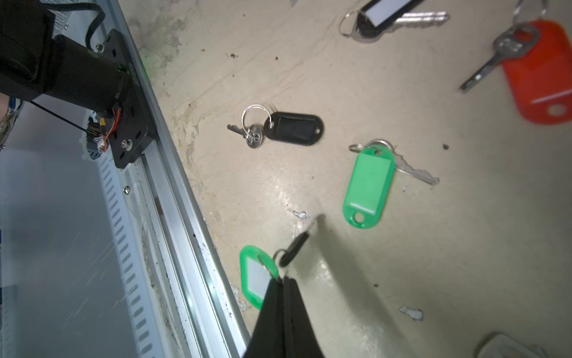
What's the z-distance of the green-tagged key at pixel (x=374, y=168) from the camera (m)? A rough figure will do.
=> I'd estimate 0.12 metres.
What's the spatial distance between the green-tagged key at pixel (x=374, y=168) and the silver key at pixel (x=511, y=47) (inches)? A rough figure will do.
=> ~3 inches
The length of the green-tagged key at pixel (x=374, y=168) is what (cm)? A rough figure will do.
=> Somewhere around 5 centimetres.
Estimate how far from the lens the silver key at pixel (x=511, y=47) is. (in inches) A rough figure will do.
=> Its depth is about 4 inches.
